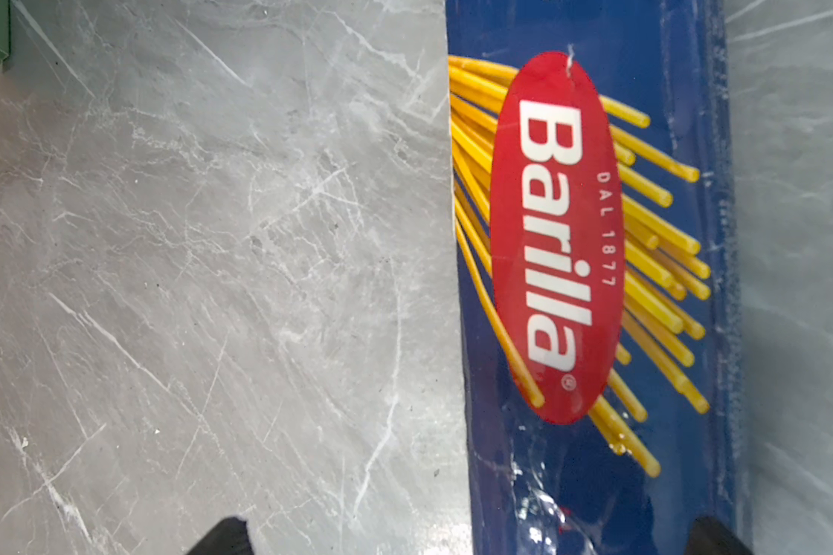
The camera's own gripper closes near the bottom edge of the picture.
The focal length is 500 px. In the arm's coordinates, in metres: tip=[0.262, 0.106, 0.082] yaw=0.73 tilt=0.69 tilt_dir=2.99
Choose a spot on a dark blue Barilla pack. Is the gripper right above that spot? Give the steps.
Dark blue Barilla pack: at (582, 213)
Going straight down, the gripper lands at: (525, 488)
Offset right in the picture ≈ 0.014 m
Offset up in the picture ≈ 0.062 m
Picture right, in the arm's axes = (cos(yaw), sin(yaw)) = (cos(0.73), sin(0.73)) = (0.745, 0.667)
Picture up, in the arm's axes = (-sin(yaw), cos(yaw)) = (-0.667, 0.745)
Move = offset right × picture right + offset up × picture up = 0.014 × (0.745, 0.667) + 0.062 × (-0.667, 0.745) = (-0.031, 0.056) m
Target = tip + move = (0.262, 0.106) + (-0.031, 0.056) = (0.231, 0.162) m
Distance to move = √((-0.031)² + 0.056²) = 0.064 m
Lined up (within 0.02 m)? 0.064 ≥ 0.02, so no
